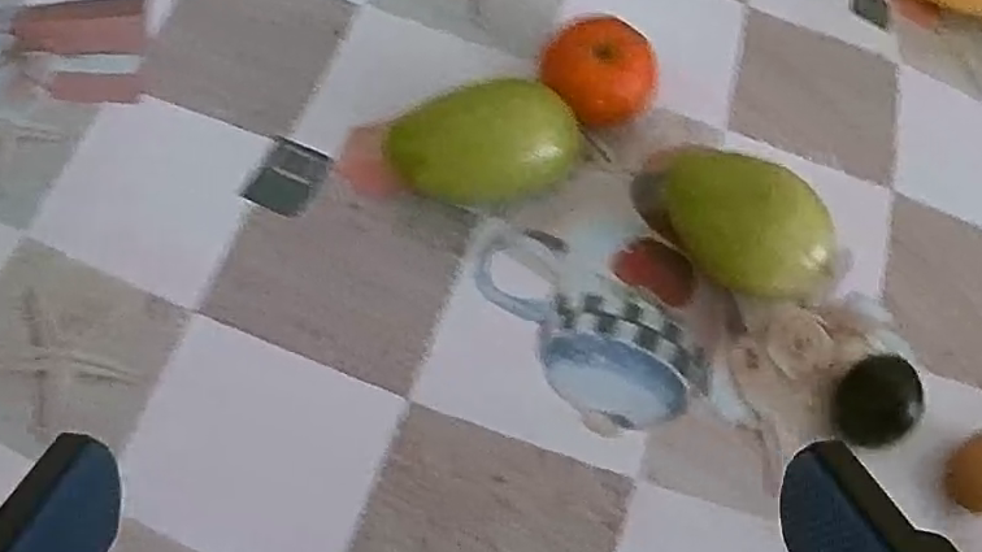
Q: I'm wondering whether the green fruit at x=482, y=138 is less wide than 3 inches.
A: yes
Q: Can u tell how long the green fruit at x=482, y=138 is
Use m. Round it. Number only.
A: 0.06
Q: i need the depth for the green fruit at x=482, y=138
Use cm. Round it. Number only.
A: 22
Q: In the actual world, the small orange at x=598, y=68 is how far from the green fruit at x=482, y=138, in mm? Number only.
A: 48
